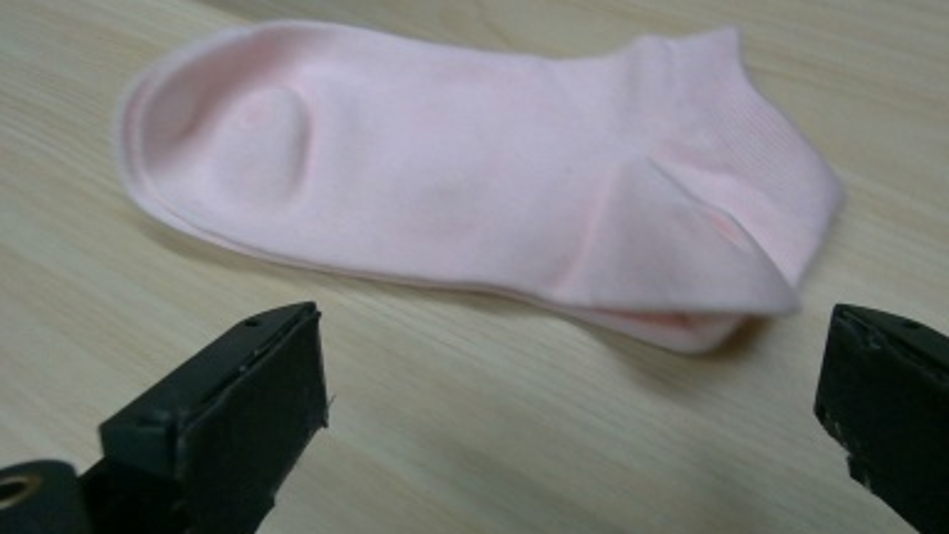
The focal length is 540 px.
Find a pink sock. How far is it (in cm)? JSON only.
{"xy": [601, 186], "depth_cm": 14.9}
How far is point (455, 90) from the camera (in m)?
0.17
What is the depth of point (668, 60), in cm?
17.1
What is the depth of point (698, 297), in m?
0.11
